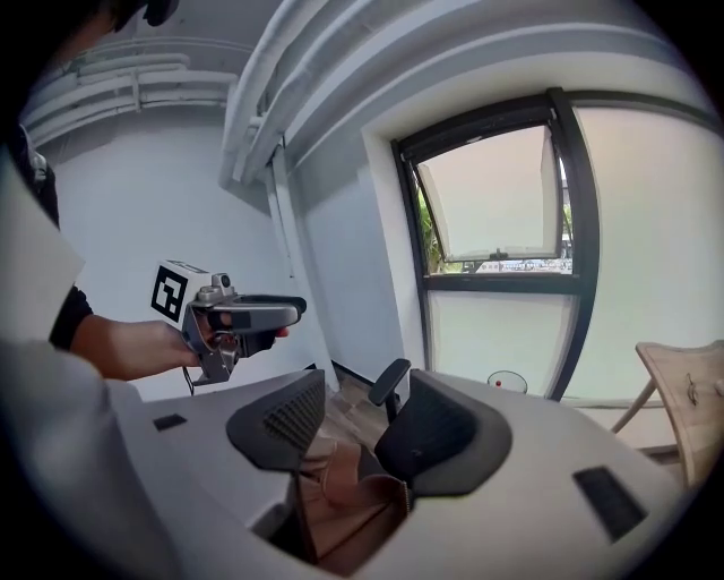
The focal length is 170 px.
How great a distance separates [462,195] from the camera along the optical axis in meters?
0.95

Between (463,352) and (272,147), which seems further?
(463,352)

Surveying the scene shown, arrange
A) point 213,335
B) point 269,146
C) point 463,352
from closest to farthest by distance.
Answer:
1. point 213,335
2. point 269,146
3. point 463,352

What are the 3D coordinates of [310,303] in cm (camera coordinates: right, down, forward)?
(-41.6, 12.0, 130.0)

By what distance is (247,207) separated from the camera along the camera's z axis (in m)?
1.29

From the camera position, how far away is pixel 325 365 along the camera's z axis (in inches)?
57.32

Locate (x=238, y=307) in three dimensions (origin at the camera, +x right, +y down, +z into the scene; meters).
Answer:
(-0.150, 0.024, 0.177)

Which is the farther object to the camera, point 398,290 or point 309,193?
point 309,193

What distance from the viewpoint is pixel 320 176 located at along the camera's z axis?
3.434ft

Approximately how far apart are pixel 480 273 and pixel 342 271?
0.89 metres

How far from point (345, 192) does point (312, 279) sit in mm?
836

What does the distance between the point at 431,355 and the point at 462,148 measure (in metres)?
1.42

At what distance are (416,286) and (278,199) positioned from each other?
1.14 meters

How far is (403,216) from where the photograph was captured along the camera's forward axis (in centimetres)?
99.1

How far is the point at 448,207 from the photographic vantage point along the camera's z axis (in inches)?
41.59

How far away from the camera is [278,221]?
3.875 feet

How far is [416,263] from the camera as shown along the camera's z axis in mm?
1086
